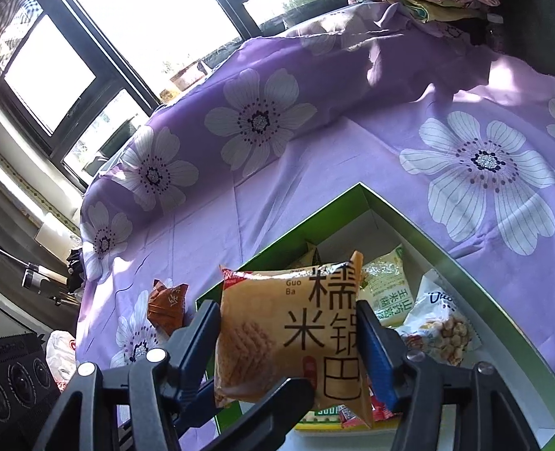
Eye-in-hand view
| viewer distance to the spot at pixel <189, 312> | 334mm |
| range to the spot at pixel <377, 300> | 190mm |
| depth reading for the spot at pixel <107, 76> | 842mm |
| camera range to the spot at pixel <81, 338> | 463mm |
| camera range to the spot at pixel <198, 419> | 102mm |
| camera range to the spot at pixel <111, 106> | 973mm |
